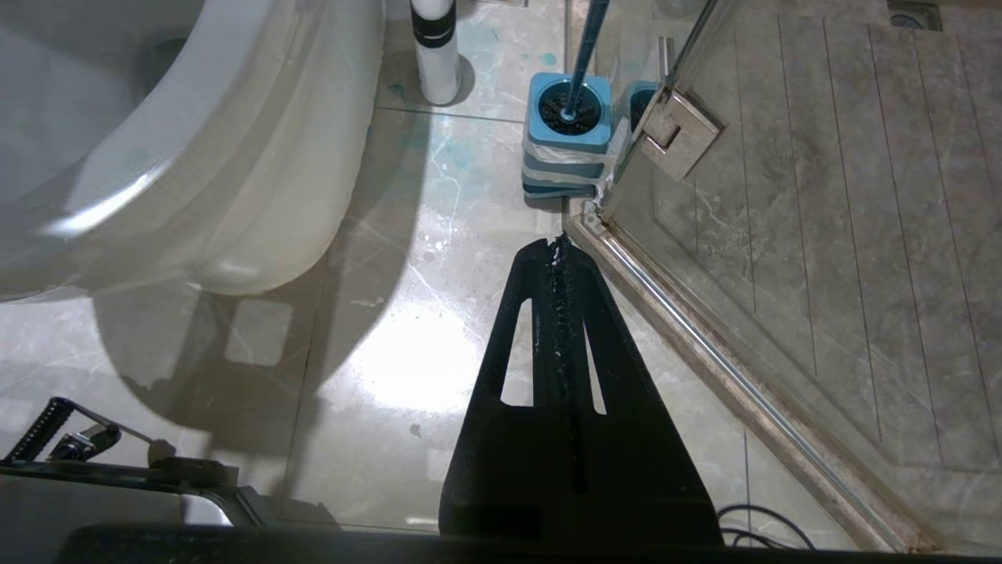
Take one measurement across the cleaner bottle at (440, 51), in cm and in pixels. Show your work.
Real span ≈ 5.7 cm
Edge pixels: (417, 53), (457, 50)
Apparent span = sqrt((457 - 417)^2 + (53 - 50)^2) = 40 px
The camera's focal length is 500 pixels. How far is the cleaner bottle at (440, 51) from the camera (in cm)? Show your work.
Distance = focal length * real span / apparent span = 500 * 5.7 / 40 = 71.2 cm
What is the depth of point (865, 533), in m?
0.613
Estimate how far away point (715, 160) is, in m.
0.455
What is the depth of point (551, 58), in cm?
85.7
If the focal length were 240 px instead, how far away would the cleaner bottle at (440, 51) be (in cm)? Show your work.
Distance = focal length * real span / apparent span = 240 * 5.7 / 40 = 34.2 cm
